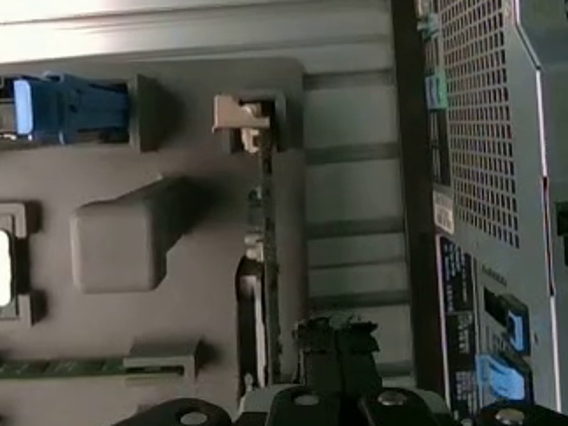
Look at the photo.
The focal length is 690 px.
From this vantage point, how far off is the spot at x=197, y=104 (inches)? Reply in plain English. Roughly 14.3 inches.
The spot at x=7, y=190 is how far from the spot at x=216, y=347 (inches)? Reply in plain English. I'd say 5.5 inches.
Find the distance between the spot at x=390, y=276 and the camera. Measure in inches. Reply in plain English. 14.9 inches or so.
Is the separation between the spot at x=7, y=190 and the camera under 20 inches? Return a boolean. True
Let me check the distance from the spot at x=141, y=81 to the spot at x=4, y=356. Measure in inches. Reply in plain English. About 6.6 inches, straight-line.
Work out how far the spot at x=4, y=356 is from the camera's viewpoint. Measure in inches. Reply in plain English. Close to 14.8 inches.
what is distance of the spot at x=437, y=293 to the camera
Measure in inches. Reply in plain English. Roughly 14.3 inches from the viewpoint.
